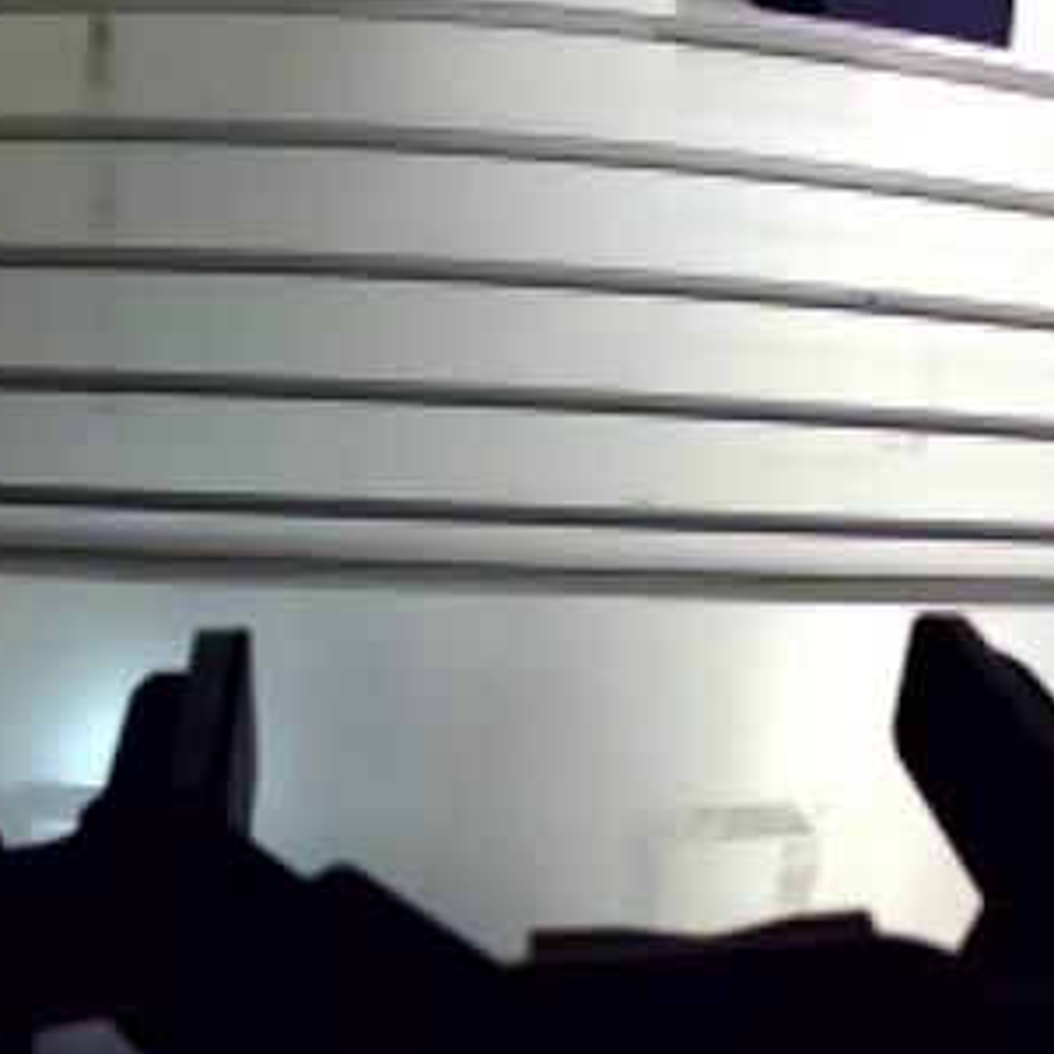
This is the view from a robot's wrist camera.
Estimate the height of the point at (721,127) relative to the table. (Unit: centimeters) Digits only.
0.0
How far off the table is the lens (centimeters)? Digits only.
50.7
